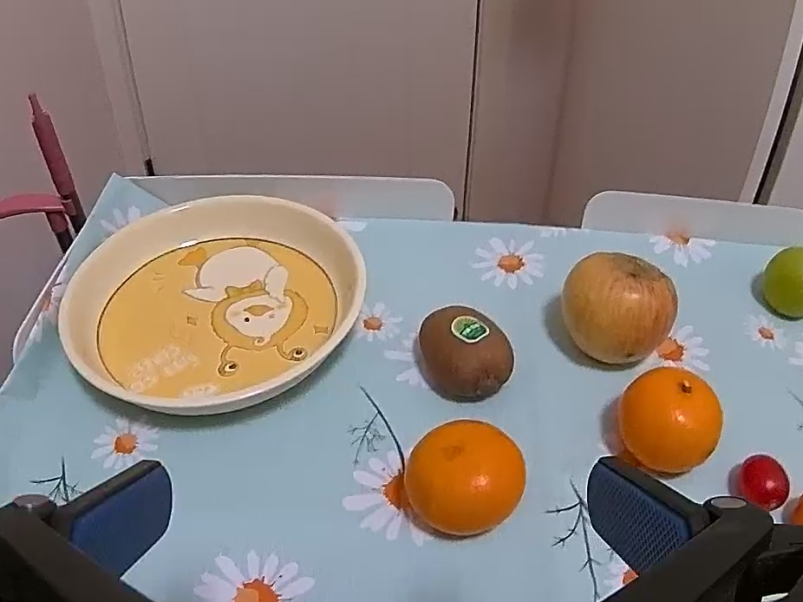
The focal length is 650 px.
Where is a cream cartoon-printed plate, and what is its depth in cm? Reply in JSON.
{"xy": [206, 306], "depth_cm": 43.7}
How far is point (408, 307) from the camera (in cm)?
44.5
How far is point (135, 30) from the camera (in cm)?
126.4
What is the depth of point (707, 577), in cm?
7.2
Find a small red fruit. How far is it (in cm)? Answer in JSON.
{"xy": [760, 478], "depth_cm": 31.0}
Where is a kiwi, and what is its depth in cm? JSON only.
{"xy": [466, 353], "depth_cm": 36.7}
